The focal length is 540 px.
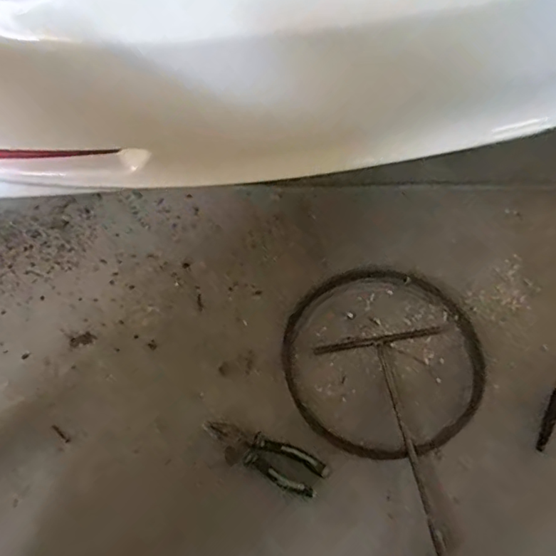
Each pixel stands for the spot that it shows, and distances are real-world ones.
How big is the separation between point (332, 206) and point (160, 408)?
1.374 ft

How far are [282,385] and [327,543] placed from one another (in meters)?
0.208

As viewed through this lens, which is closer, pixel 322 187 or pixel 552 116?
pixel 552 116

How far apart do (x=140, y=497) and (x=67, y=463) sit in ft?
0.371

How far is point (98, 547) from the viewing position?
0.665m

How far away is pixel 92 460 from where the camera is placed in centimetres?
71.0

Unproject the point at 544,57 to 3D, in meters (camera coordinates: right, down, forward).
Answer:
(0.242, -0.200, 0.487)

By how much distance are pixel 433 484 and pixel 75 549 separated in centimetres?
46.2

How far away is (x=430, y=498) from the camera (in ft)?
2.276

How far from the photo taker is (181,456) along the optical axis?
0.703m

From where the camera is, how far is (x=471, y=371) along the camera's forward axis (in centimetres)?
78.5

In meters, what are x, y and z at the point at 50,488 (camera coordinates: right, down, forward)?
(-0.296, 0.274, 0.697)

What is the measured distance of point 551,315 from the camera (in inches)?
33.04

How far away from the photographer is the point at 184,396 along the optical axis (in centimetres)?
73.6

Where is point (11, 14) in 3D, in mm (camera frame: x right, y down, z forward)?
(-190, -187, 382)

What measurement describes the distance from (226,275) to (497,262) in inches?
17.52

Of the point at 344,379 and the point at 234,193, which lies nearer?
the point at 344,379

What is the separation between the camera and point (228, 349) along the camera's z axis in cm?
77.4

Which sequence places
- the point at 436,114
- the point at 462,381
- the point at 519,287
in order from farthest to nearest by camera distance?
the point at 519,287 → the point at 462,381 → the point at 436,114

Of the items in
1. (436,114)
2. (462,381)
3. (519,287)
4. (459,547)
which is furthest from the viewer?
(519,287)

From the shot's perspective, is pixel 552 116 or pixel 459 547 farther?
pixel 459 547

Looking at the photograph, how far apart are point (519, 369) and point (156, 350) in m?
0.533

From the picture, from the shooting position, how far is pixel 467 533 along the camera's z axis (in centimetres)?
67.3
